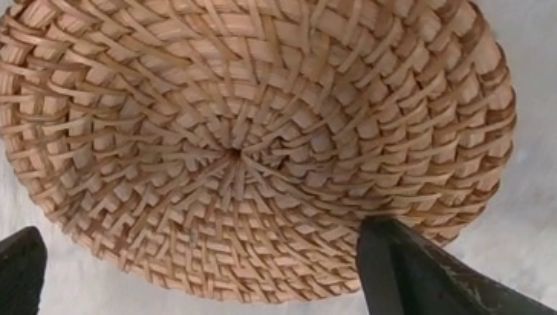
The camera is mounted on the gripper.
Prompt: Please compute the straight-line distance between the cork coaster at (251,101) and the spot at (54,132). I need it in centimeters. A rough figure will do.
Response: Looks like 4 centimeters.

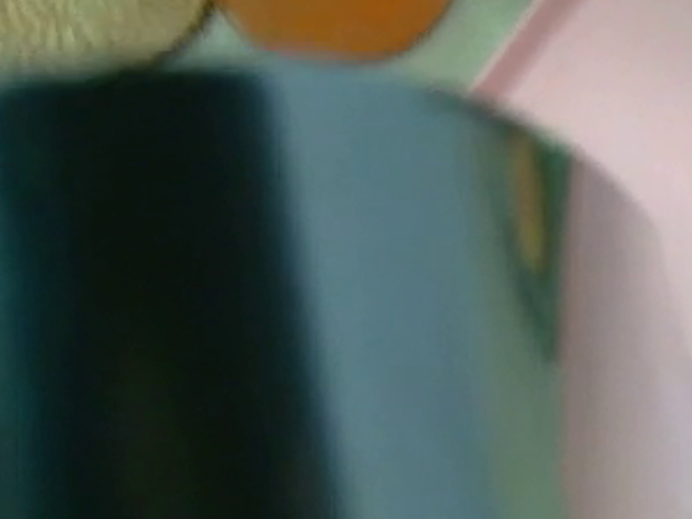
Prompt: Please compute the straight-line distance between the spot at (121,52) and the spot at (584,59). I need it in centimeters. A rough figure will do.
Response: Looks like 15 centimeters.

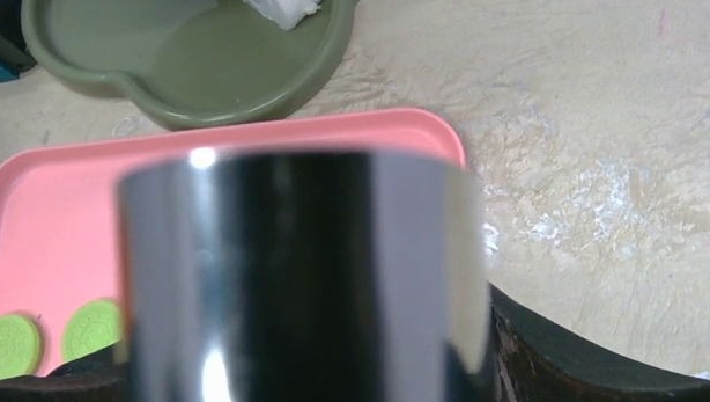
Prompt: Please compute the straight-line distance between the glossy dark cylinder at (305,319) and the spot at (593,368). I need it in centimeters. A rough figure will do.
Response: Looks like 4 centimeters.

